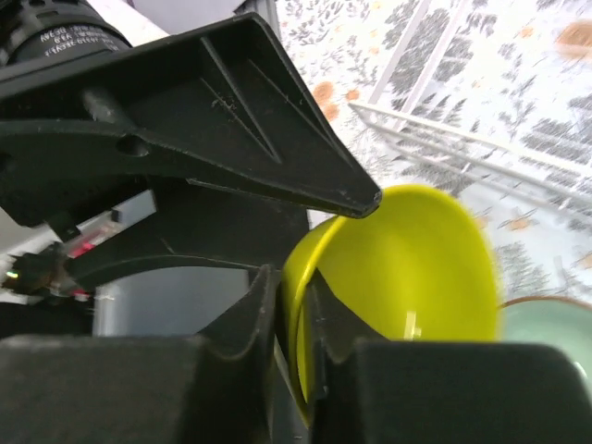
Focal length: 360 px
How far is point (42, 350) away from point (114, 40) in centimeters?
Answer:
15.7 cm
How far is point (425, 141) away from point (540, 140) in centimeters?
Answer:
11.2 cm
How far is point (373, 147) away from point (493, 19) in centimeters?
Answer:
18.9 cm
From this vantage point, how far off is point (425, 141) in centimeters?
Answer:
41.6 cm
